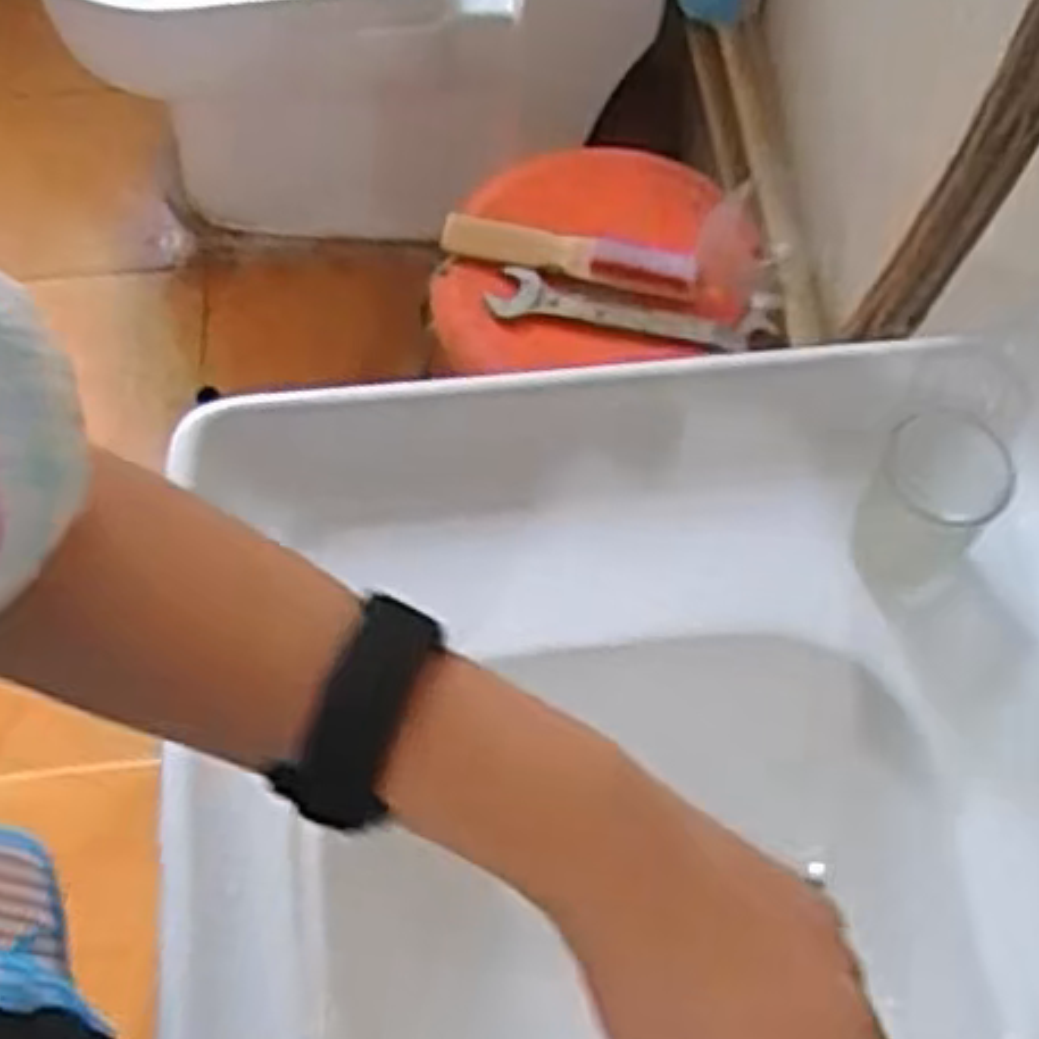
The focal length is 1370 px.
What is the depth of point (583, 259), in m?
1.095
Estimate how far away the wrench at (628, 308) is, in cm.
110.3
